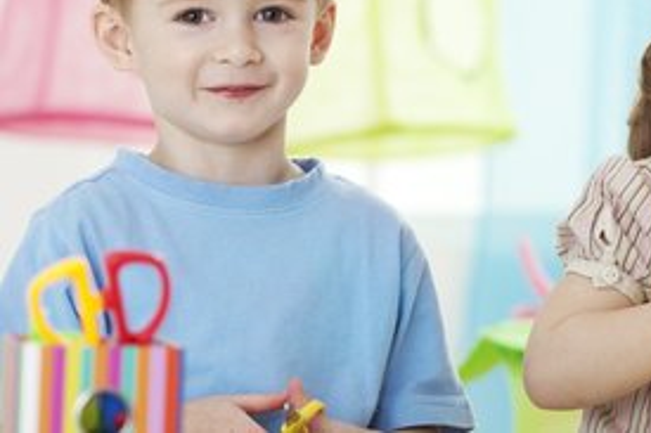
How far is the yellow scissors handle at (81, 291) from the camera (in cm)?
201.0
